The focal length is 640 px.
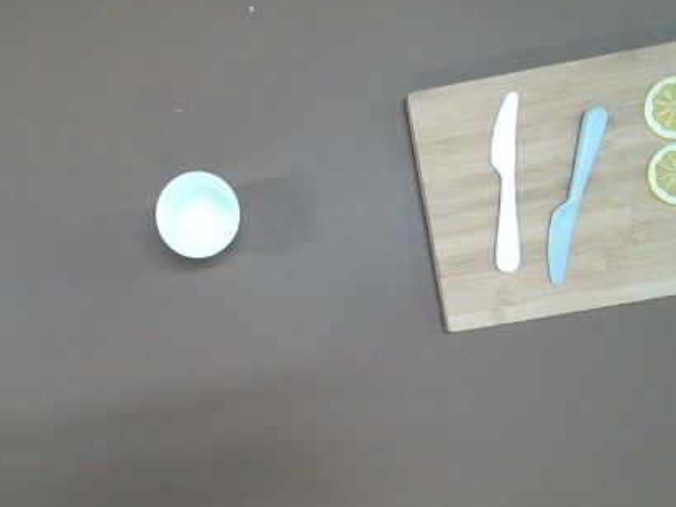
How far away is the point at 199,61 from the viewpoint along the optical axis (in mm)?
650

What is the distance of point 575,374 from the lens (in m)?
0.65

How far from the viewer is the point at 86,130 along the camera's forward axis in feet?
2.11

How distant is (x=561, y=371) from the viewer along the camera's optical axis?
64.7cm

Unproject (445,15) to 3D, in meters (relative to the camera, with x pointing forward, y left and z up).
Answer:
(0.661, -0.105, 0.235)

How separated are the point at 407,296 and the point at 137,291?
0.903 ft

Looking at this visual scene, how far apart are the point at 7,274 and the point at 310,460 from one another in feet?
1.21

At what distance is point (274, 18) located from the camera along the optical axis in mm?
655

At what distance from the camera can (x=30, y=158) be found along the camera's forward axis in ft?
2.09

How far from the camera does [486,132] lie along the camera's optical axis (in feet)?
2.11

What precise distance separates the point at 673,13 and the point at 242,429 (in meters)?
0.59

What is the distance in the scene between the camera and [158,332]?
63.4cm

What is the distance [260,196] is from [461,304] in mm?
227

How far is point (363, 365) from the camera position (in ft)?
2.10

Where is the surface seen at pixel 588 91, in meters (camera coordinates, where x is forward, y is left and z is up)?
(0.649, -0.238, 0.155)

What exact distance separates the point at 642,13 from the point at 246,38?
38.8 cm

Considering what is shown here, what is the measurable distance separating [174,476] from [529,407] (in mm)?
365

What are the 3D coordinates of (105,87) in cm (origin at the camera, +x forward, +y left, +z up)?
(64.5, 24.0, 17.1)
